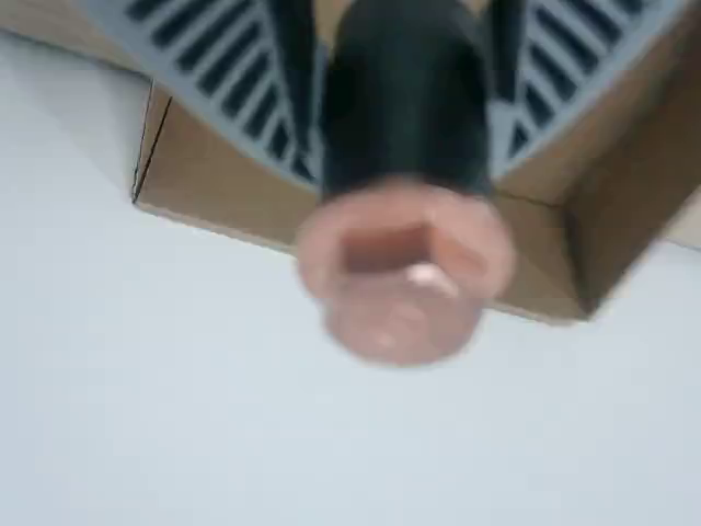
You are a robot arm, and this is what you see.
Depth of the black sleeve @ (402,121) from the viewer?
10.1 centimeters
Depth of point (433,103) from the viewer?
10.3 centimeters
Depth of point (403,67) from the viewer?
10.6 centimeters
Could you work out the distance between the black sleeve @ (402,121) and point (403,67)?
1.4 centimeters
